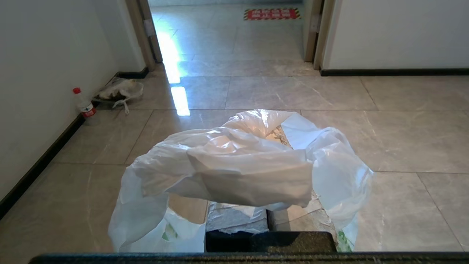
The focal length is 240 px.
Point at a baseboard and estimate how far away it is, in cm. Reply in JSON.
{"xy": [145, 72], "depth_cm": 167.7}
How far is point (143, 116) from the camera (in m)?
1.323
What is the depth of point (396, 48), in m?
1.397
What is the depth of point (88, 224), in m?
0.856
